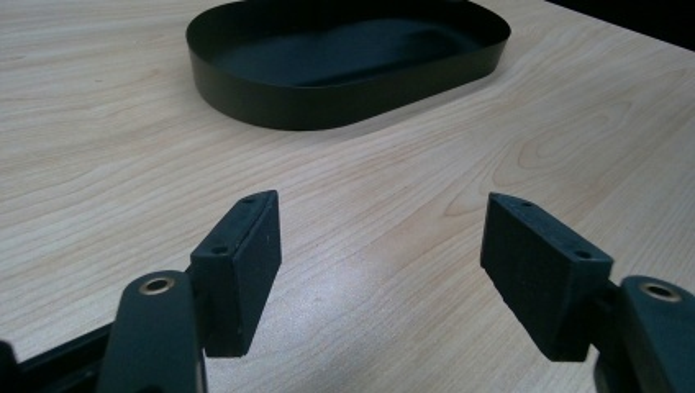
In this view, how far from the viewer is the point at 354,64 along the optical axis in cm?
30.4

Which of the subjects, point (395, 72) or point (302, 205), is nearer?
point (302, 205)

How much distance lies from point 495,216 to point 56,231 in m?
0.180

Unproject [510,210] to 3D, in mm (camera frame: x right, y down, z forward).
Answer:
(40, 3, 87)

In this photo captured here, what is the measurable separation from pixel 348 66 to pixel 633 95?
263 millimetres

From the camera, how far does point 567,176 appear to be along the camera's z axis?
0.741 feet

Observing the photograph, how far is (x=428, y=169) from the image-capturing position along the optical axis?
0.216 meters

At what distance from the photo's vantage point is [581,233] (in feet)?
0.626

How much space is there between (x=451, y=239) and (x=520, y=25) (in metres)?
0.382

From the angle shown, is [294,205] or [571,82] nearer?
[294,205]

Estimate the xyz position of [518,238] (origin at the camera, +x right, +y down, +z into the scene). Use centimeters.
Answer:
(4.0, 1.0, 8.3)

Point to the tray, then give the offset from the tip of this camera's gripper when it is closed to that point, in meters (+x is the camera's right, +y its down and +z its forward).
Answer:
(328, 99), offset (-0.021, -0.067, 0.104)

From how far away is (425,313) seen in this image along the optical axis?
0.486 ft

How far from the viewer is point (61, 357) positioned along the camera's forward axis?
55 mm

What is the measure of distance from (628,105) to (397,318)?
0.308 metres

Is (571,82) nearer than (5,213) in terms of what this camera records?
No

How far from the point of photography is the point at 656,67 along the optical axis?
1.250 ft

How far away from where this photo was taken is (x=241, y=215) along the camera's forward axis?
85 mm
